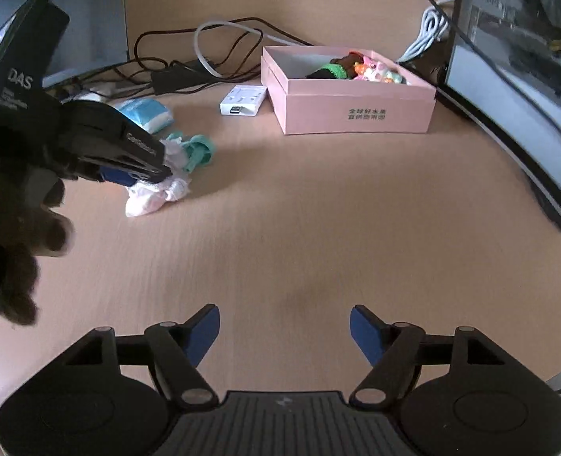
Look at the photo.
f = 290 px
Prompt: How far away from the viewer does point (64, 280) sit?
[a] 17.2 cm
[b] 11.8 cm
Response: [a] 17.2 cm

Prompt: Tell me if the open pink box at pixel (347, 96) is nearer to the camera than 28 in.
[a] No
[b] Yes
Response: [b] Yes

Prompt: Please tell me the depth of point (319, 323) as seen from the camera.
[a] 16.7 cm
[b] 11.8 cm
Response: [a] 16.7 cm

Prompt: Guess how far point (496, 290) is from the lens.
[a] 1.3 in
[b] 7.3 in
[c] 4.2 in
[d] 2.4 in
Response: [b] 7.3 in

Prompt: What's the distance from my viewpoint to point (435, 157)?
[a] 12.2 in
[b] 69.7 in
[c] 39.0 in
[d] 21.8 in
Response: [a] 12.2 in

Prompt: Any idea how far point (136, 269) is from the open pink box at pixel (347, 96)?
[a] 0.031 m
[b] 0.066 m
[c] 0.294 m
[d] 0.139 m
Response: [c] 0.294 m

